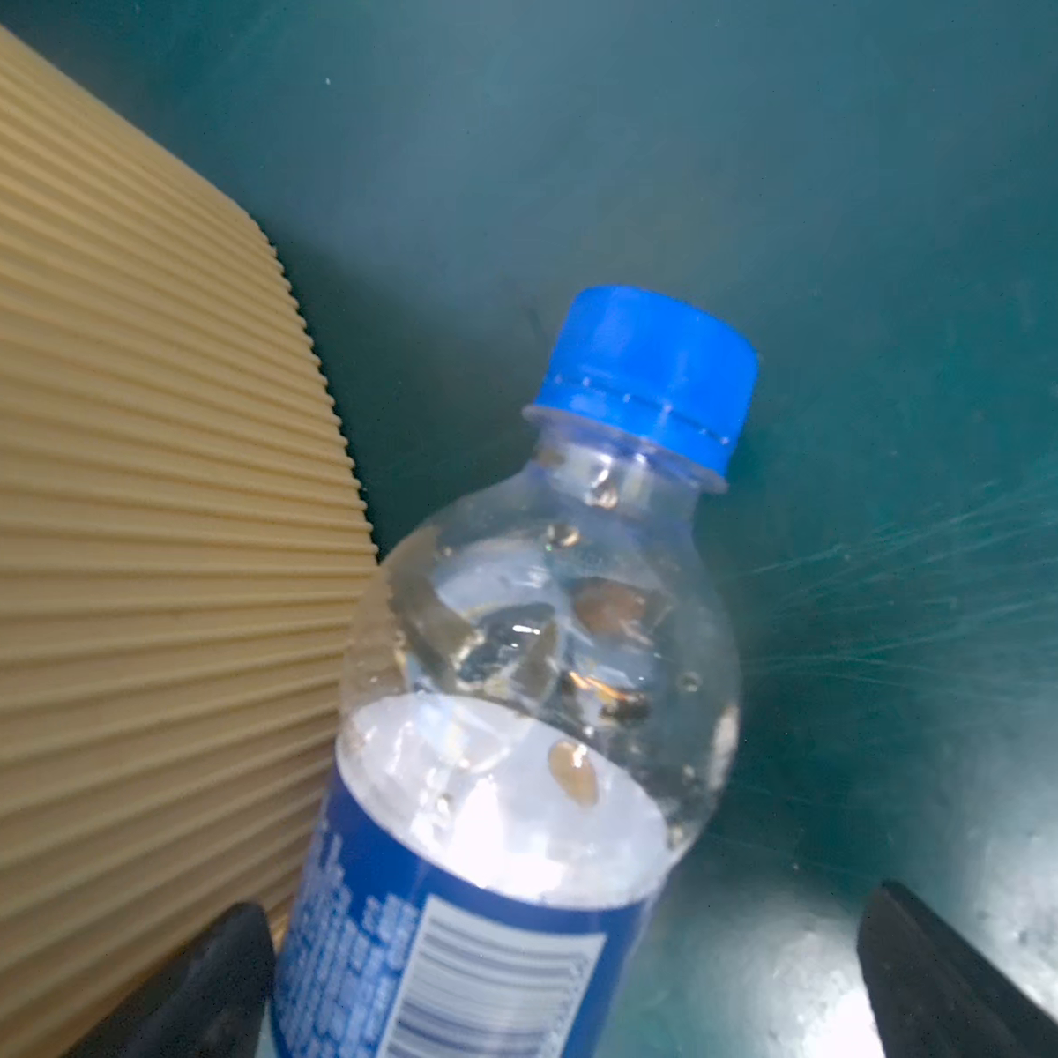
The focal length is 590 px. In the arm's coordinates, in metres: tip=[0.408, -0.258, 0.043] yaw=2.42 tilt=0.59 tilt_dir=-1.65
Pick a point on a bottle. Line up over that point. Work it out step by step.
Bottle: at (489, 931)
Going straight down, the gripper lands at: (549, 928)
Gap right in the picture: about 0.000 m
Gap up in the picture: about 0.011 m
Picture right, in the arm's axes = (cos(yaw), sin(yaw)) = (cos(2.42), sin(2.42)) = (-0.751, 0.661)
Picture up, in the arm's axes = (-sin(yaw), cos(yaw)) = (-0.661, -0.751)
Move = gap right * picture right + gap up * picture up = 0.000 * (-0.751, 0.661) + 0.011 * (-0.661, -0.751) = (-0.007, -0.008) m
Goal = tip + move = (0.408, -0.258) + (-0.007, -0.008) = (0.401, -0.266) m
Distance to move = sqrt((-0.007)^2 + (-0.008)^2) = 0.011 m
Already lined up (within 0.02 m)? 0.011 < 0.02, so yes
